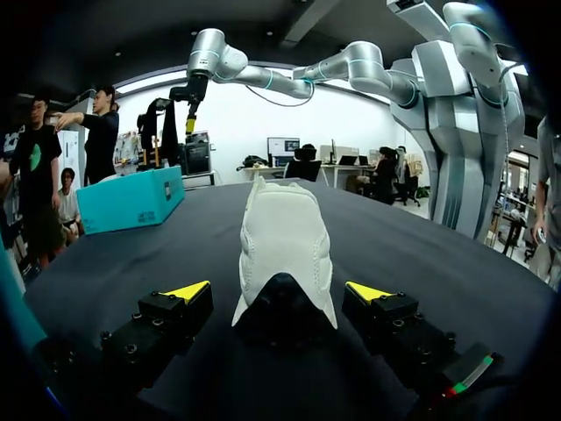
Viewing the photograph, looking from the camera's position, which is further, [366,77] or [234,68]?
[234,68]

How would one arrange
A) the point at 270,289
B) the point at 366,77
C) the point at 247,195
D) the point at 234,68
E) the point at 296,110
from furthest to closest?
the point at 296,110 > the point at 247,195 > the point at 234,68 > the point at 366,77 > the point at 270,289

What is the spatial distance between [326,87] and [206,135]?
8.547ft

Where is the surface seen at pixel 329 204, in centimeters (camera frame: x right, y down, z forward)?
(14.8, -3.0, 53.2)

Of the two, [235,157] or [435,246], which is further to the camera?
[235,157]

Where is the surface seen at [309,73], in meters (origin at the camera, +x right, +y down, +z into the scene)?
(0.134, -0.616, 0.626)

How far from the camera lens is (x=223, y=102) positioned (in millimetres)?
2690

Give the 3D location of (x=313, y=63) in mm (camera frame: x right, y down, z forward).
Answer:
(644, -2838, 2575)

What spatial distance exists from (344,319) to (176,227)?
387 millimetres

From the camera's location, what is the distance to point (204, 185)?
2994mm

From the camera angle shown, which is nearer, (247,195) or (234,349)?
(234,349)

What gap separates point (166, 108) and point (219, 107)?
1.10 m

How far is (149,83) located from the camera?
1922mm

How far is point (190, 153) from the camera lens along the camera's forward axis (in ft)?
7.84

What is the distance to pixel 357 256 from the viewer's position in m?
0.25

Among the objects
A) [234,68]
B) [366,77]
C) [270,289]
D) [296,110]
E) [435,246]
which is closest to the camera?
[270,289]

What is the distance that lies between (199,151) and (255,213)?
2764mm

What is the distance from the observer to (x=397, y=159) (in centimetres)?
268.0

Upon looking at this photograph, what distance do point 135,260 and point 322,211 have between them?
1.401 feet

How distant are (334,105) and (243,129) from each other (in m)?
1.96

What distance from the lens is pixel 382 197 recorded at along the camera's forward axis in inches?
117.75

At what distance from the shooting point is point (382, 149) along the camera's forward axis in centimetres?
283.8

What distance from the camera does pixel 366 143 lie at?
12.021 feet
